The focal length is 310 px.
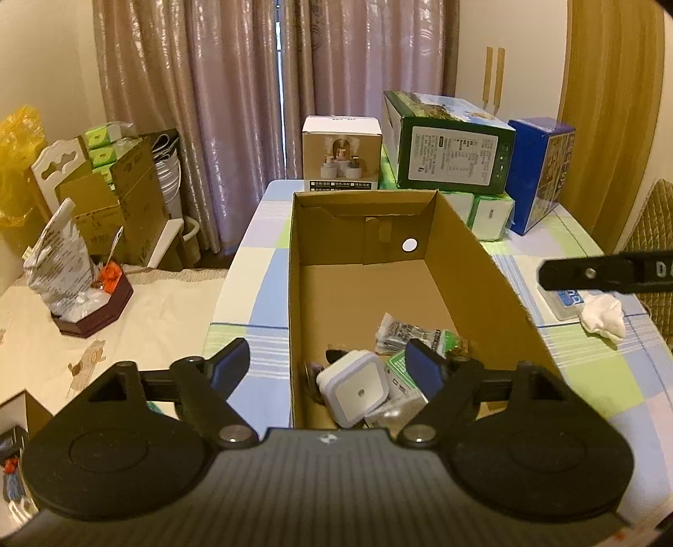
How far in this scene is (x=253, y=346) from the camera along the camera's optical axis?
376 millimetres

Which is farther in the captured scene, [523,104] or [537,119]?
[523,104]

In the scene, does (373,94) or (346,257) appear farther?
(373,94)

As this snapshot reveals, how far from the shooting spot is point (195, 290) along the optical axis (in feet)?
2.768

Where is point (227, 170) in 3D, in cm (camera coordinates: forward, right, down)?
(151.9, -52.2, -49.8)

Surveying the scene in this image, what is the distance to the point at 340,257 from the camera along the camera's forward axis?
0.488 metres

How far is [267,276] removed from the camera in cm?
48.0

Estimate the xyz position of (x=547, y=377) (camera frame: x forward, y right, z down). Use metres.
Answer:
(0.073, 0.066, 0.034)

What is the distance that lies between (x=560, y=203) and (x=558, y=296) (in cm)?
52.9

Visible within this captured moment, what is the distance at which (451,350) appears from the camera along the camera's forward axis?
1.124ft

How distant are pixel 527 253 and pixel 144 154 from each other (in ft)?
4.263

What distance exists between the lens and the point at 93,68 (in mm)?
1090

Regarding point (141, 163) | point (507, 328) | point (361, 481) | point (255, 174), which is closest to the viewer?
point (361, 481)

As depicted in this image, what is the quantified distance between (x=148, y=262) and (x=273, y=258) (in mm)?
778

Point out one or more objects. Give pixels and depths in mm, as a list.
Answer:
- green carton [454, 143]: 444 mm
- curtain [236, 84]: 1276 mm
- white square light [357, 390]: 274 mm
- blue carton [540, 172]: 474 mm
- box [493, 270]: 298 mm
- white carton [341, 154]: 501 mm

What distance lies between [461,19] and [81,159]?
1.774 m

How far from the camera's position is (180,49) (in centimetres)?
108.0

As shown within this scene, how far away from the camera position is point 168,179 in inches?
50.23
